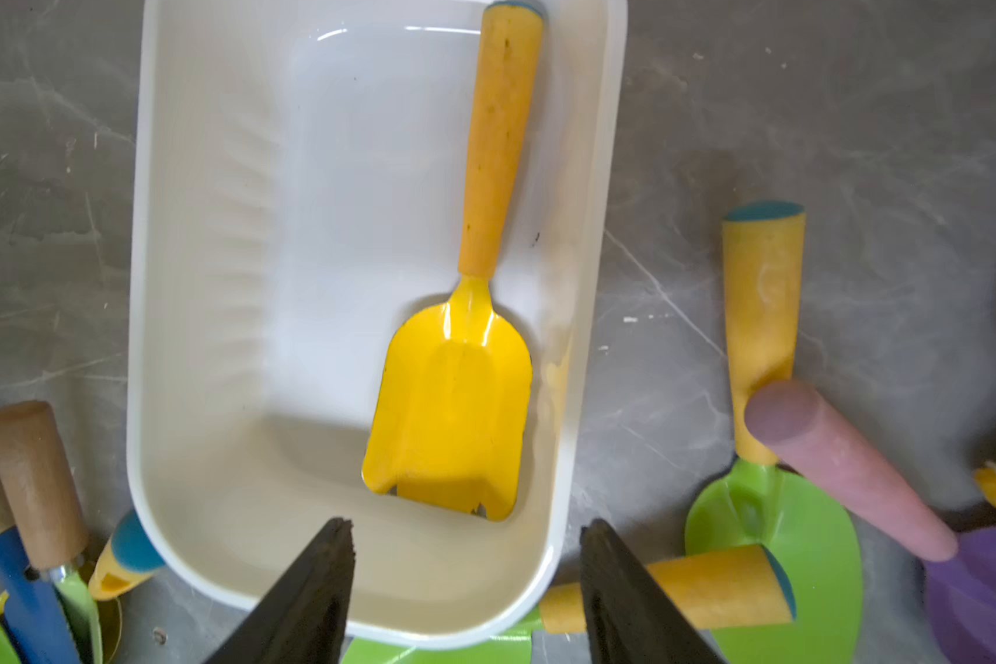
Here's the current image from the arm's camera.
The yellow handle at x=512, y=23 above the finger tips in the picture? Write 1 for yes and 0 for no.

1

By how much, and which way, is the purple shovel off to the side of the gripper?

Right by 12.0 cm

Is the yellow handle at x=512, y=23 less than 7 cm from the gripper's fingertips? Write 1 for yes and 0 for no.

0

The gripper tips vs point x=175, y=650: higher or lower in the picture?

Higher

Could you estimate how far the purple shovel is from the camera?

14.0 cm

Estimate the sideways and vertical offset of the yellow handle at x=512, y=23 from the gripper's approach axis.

Right by 2.1 cm and up by 11.4 cm

